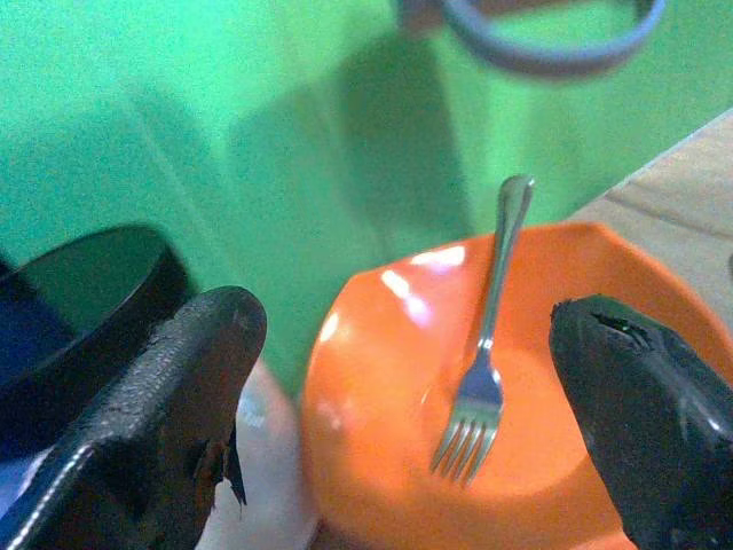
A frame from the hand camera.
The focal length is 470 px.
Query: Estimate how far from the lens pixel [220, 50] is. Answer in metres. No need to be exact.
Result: about 0.22 metres
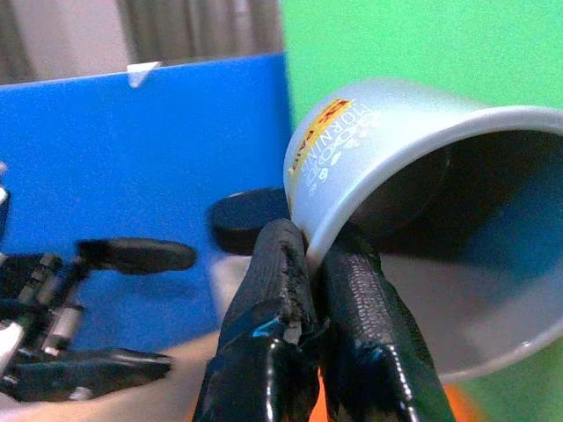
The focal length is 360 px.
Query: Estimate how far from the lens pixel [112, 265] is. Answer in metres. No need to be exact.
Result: about 0.24 metres
